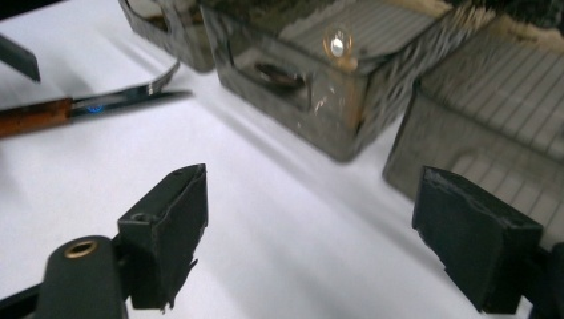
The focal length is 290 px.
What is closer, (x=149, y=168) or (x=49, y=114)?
(x=149, y=168)

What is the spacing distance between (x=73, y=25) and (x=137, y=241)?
0.432 m

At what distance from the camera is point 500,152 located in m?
0.121

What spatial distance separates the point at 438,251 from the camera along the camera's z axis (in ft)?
0.280

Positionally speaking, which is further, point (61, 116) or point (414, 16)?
point (414, 16)

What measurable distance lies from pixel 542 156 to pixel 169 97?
26.2 centimetres

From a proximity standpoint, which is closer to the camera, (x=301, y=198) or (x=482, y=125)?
(x=482, y=125)

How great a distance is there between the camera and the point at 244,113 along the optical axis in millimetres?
246

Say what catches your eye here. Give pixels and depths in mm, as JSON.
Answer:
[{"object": "knife", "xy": [85, 105], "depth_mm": 257}]

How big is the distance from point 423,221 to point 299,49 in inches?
4.57

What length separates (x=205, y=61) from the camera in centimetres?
27.8

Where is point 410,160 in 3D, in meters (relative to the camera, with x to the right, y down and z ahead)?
(0.074, 0.000, 0.166)

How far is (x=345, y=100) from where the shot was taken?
16.4cm

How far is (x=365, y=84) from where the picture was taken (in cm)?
15.1

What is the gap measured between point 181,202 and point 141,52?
0.305 m

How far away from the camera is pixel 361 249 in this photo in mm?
169

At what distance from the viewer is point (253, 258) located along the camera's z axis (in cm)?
17.0

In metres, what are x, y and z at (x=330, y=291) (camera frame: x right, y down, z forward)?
(0.026, 0.071, 0.156)
